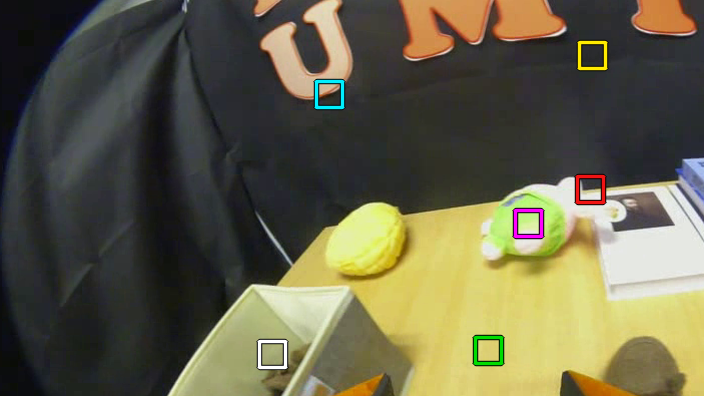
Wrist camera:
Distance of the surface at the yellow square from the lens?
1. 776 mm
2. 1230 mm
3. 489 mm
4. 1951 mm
3
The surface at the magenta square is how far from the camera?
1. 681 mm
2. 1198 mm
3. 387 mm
3
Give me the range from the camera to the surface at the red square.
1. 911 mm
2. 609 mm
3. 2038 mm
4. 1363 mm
2
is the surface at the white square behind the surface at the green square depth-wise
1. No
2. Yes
2
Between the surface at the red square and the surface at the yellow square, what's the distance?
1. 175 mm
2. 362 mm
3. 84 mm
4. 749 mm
2
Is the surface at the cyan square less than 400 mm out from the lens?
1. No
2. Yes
1
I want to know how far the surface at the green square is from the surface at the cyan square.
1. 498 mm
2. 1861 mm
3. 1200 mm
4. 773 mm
4
